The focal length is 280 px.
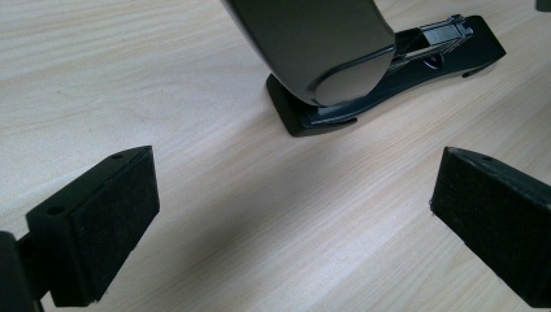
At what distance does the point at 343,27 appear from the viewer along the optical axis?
0.259ft

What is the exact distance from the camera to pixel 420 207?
0.193 metres

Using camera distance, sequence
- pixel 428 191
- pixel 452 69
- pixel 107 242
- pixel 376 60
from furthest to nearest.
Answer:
pixel 452 69 → pixel 428 191 → pixel 376 60 → pixel 107 242

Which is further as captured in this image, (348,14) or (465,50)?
(465,50)

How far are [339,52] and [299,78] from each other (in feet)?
0.052

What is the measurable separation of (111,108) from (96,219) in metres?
0.112

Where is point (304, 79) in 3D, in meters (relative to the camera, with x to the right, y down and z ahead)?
(0.010, -0.027, 0.101)

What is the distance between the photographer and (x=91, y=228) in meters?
0.061

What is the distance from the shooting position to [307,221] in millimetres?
166

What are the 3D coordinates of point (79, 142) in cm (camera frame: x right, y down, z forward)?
(-10.1, -0.7, 14.5)

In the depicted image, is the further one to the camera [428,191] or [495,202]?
[428,191]

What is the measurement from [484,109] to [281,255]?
22.1 cm

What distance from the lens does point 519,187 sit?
0.213ft

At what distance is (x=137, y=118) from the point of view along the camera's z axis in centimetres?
15.7

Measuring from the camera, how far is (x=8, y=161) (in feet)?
0.437

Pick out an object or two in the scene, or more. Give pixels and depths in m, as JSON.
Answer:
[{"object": "raised lid", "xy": [319, 46], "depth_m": 0.084}]

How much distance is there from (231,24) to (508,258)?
193mm

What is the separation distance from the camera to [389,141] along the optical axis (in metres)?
0.203
